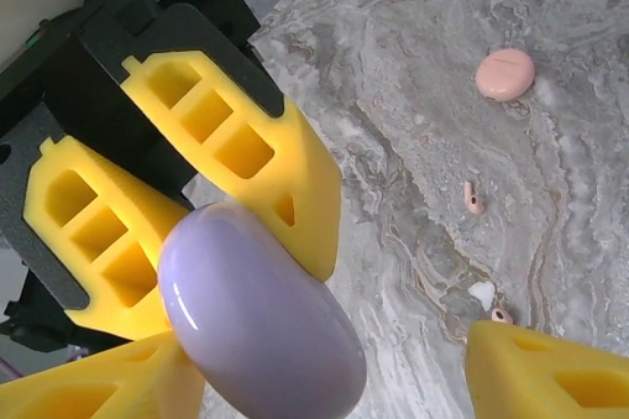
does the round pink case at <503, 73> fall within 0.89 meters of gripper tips Yes.
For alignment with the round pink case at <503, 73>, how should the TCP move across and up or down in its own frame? Right: 0.150 meters, down: 0.033 meters.
